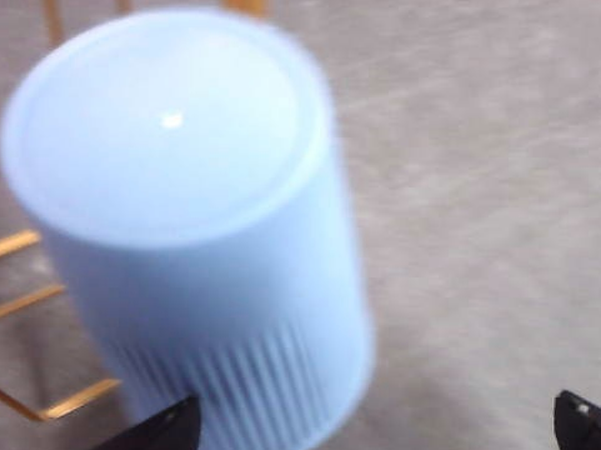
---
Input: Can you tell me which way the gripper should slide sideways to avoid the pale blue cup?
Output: right
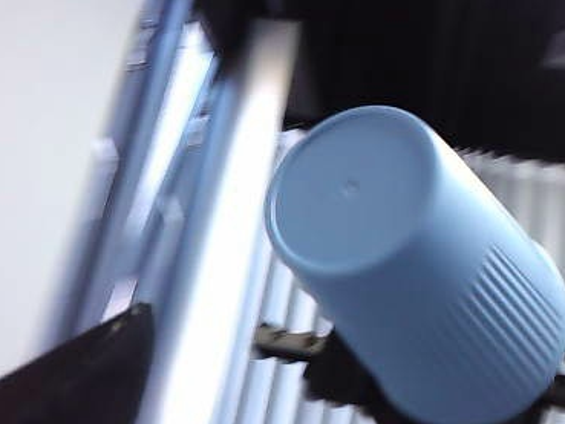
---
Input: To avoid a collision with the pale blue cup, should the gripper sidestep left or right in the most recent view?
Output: left
